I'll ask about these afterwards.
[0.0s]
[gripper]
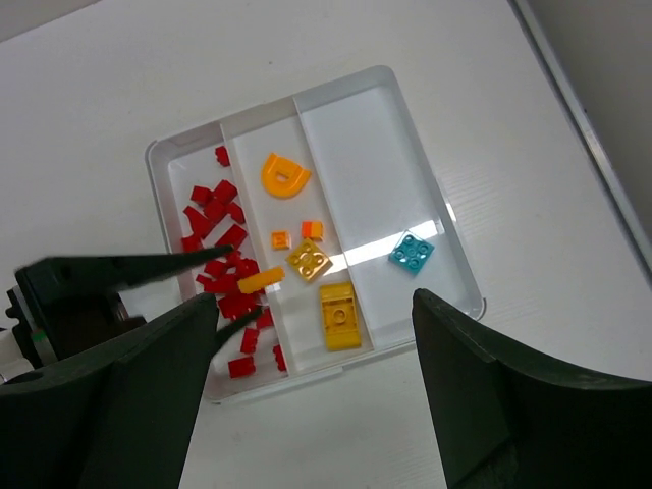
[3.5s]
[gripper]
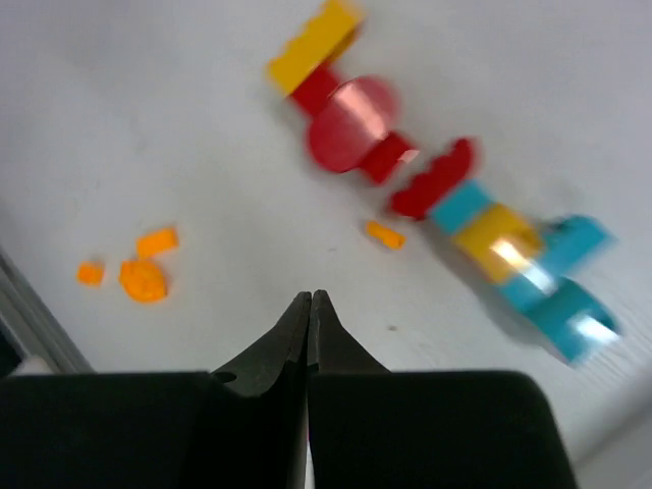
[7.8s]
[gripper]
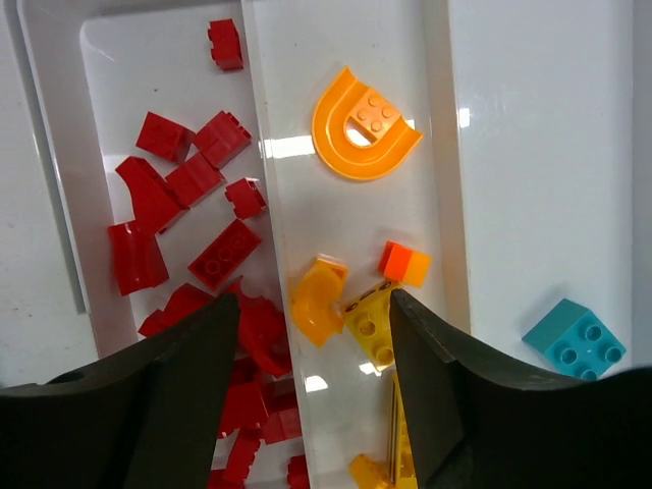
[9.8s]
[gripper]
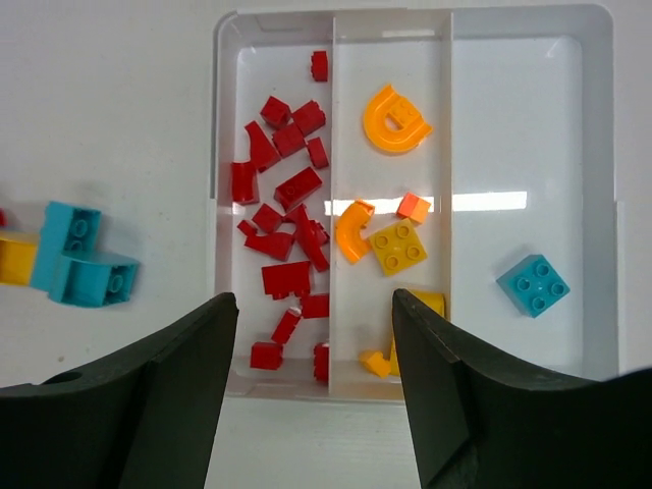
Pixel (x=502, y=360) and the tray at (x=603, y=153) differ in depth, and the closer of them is pixel (x=502, y=360).
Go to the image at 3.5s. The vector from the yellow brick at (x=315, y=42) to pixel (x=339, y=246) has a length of 130 mm.
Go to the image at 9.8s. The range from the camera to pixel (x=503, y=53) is 296 mm.
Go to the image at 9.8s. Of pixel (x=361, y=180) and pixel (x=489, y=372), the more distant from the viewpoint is pixel (x=361, y=180).
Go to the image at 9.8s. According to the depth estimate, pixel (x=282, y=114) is 288 mm from the camera.
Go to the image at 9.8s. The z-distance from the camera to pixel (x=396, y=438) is 304 mm.
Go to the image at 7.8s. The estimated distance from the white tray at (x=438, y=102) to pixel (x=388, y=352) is 117 mm.
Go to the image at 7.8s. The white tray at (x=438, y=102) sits 182 mm from the camera.
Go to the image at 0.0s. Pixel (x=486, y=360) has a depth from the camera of 82 mm.
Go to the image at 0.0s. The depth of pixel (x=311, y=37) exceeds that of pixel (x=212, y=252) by 178 mm.
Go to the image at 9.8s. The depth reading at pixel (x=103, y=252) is 323 mm.
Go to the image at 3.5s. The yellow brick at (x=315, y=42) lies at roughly 221 mm from the camera.
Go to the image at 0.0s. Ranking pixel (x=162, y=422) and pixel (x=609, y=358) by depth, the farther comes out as pixel (x=609, y=358).
